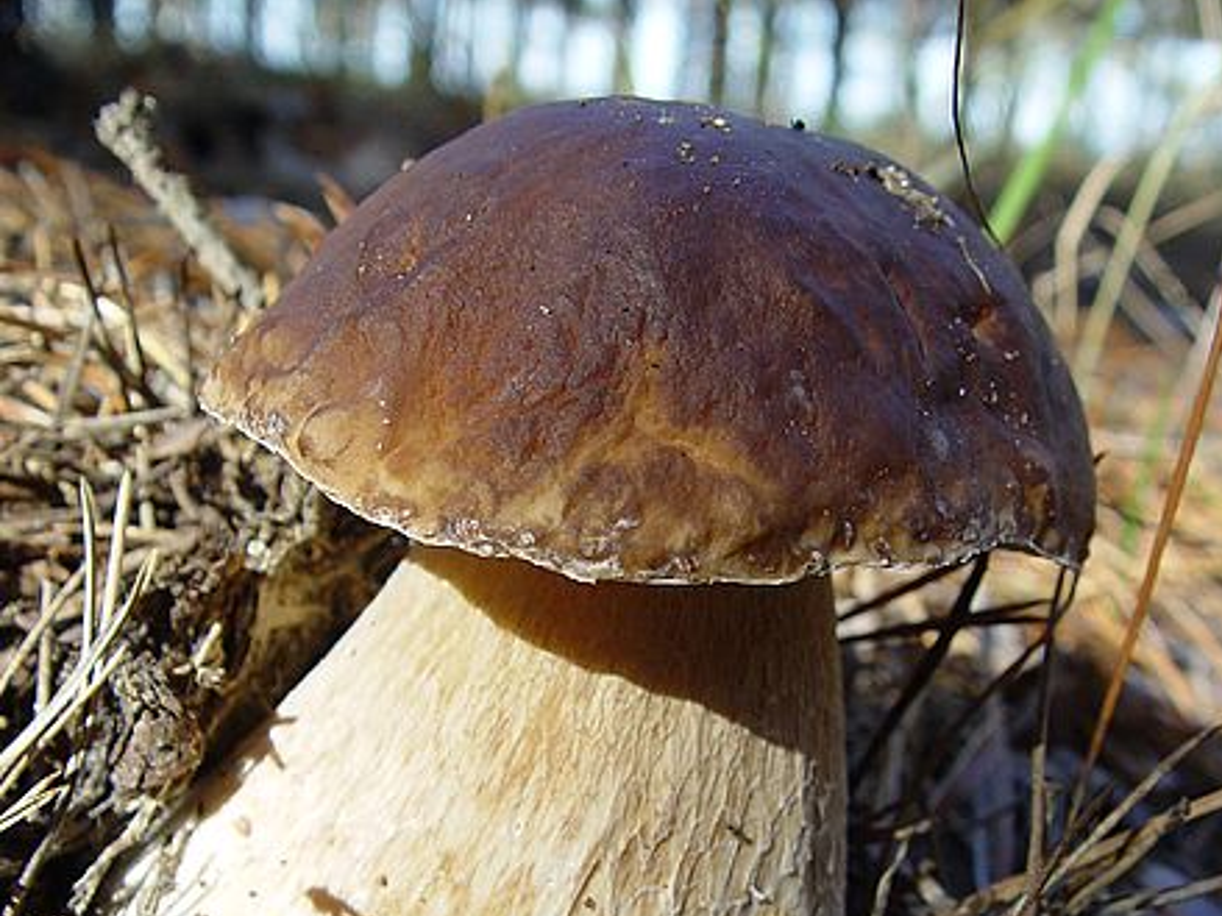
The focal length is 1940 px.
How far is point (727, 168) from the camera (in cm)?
21.8
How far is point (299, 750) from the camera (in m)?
0.247
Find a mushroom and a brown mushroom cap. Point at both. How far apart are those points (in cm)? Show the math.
Mushroom: at (594, 650), depth: about 23.7 cm
Brown mushroom cap: at (672, 357), depth: about 20.3 cm
Difference across the image: about 3.2 cm
Depth difference = 23.7 - 20.3 = 3.4 cm
Straight-line distance = sqrt(difference across the image^2 + depth difference^2) = sqrt(3.2^2 + 3.4^2) = 4.7 cm
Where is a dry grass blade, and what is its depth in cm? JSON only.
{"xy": [1164, 522], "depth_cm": 25.8}
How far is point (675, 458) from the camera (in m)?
0.201
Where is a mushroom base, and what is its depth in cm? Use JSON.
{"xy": [533, 900], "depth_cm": 23.3}
